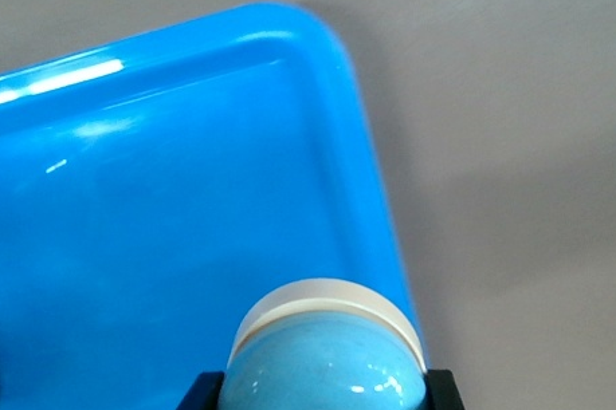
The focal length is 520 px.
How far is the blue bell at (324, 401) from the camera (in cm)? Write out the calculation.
Real span ~ 5.3 cm
Opposite edges: (219, 401), (426, 401)
Span in the image = 426 - 219 = 207 px
Distance from the camera = focal length * real span / span in the image = 520 * 5.3 / 207 = 13.3 cm
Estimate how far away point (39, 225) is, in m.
0.270
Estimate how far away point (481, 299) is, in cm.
28.2
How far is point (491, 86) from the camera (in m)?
0.252
